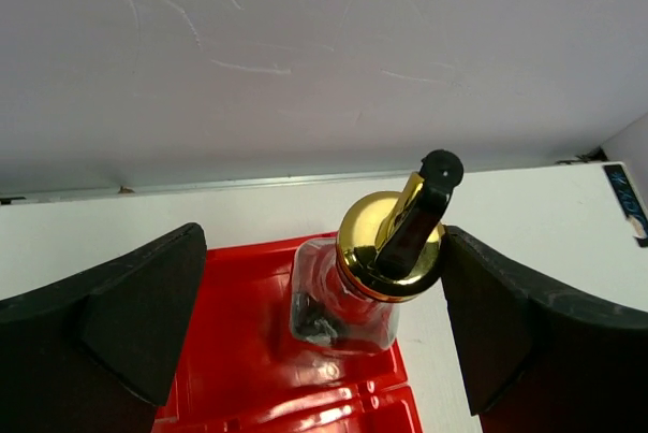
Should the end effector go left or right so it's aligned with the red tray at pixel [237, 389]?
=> left
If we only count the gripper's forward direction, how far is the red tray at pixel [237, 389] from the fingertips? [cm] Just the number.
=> 0.6
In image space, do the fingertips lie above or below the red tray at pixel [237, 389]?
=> above
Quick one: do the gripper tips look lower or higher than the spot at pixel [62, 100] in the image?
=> lower
